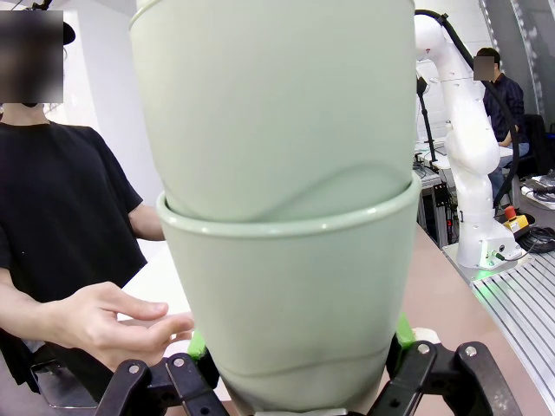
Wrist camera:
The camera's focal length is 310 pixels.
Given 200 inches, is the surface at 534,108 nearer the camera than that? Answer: Yes
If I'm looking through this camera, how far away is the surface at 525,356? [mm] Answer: 469 millimetres
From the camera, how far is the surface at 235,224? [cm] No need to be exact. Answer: 7 centimetres
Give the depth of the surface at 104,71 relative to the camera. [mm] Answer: 1770 millimetres
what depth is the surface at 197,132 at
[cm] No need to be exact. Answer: 6 centimetres
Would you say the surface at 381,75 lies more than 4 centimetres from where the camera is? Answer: Yes
